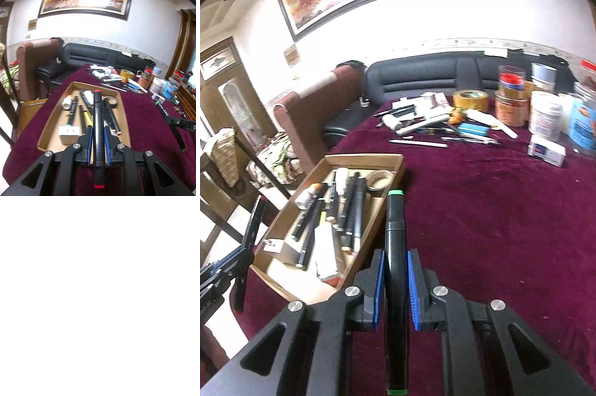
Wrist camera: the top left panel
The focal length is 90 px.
The vector from the open cardboard tray at (50, 118) to the brown tape roll at (127, 74) has a length of 573 millimetres.
The depth of the red-capped marker at (98, 128) is 115 millimetres.
The 3D distance between the white bottle at (67, 102) and point (146, 44) comes to 1870 millimetres.
A straight line from the red-capped marker at (98, 128) to the white block at (68, 130) would be 94 millimetres long.
